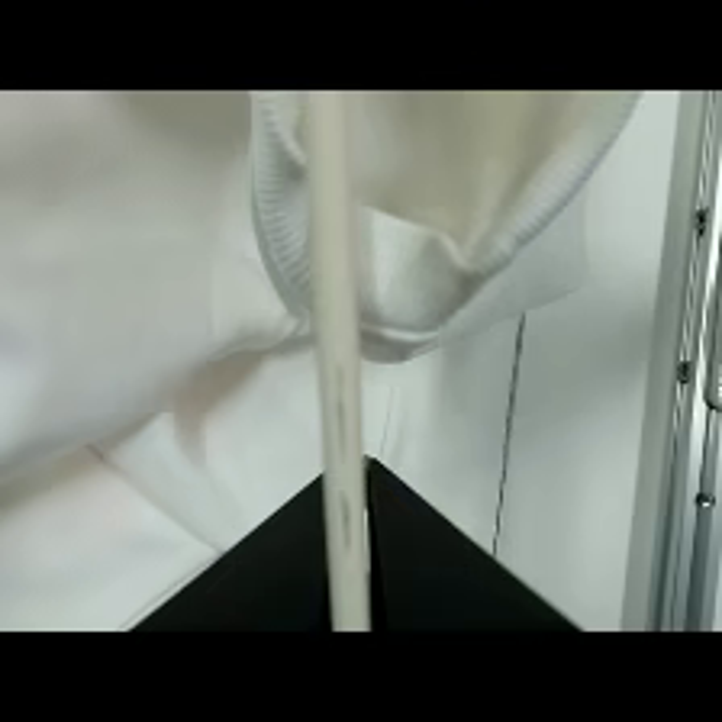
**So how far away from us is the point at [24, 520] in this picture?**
about 29.6 centimetres

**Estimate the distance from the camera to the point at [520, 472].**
about 33.4 centimetres

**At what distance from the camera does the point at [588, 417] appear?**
about 33.9 centimetres

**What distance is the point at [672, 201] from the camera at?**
about 34.9 centimetres

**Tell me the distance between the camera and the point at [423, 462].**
about 32.6 centimetres

